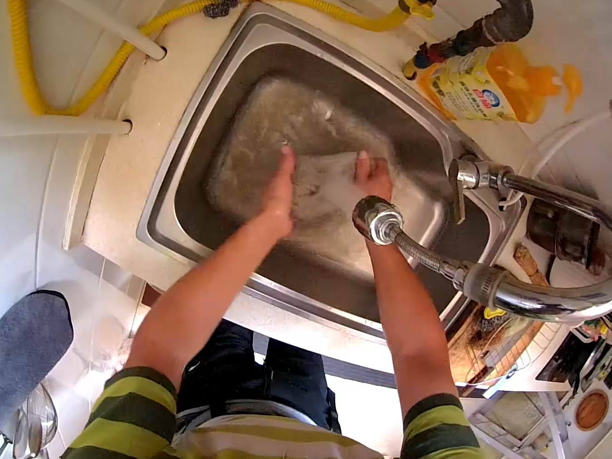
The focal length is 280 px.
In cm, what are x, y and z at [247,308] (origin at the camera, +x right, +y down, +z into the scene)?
(-10.5, 14.4, 48.6)

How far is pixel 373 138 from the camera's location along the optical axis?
2.000 ft

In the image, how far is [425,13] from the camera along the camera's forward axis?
18.6 cm

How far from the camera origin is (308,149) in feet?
1.981

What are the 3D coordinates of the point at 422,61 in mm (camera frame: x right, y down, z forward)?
(139, -193, 264)

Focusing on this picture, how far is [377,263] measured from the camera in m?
0.444

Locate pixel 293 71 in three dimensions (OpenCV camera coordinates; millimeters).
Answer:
(-24, -334, 527)

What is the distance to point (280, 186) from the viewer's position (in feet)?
1.300

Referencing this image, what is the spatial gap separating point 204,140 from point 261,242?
29.1 cm

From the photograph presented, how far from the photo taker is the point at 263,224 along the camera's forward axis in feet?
1.265

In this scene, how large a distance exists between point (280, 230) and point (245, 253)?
68 mm

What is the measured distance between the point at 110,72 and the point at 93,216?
254 millimetres

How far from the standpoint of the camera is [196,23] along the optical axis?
318mm

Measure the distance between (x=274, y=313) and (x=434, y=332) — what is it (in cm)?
28.2

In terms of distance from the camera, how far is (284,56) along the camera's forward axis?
50.6 cm

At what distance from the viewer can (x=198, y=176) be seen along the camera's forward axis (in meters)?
0.563

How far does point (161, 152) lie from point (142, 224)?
0.409 feet

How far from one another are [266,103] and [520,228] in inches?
25.52
